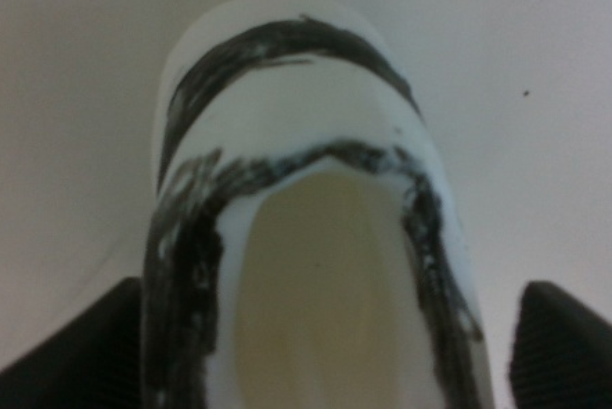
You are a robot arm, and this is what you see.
how far to the shoe from gripper tips in each direction
[mm] Digits only. Positive means right and down and forward.
=> [-4, -18, -20]
